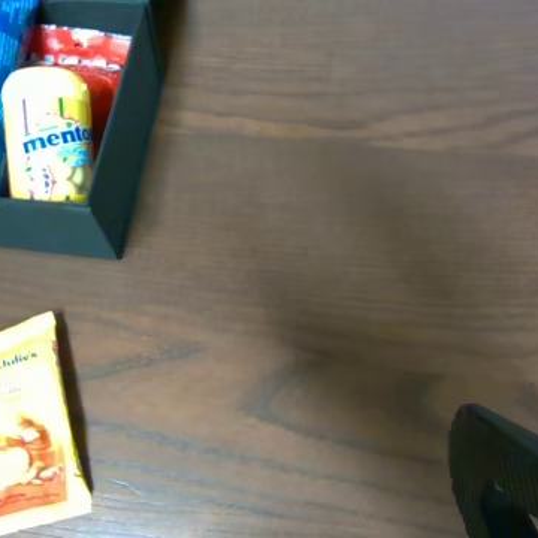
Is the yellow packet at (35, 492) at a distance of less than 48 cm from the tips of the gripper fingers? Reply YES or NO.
YES
